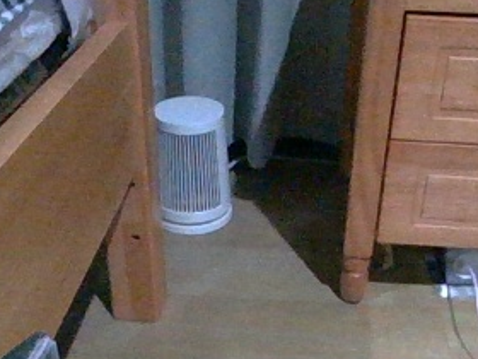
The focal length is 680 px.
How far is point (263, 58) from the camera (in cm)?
113.7
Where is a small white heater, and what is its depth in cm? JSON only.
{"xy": [193, 175], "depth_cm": 95.7}
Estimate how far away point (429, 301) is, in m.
0.942
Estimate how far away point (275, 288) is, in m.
0.968
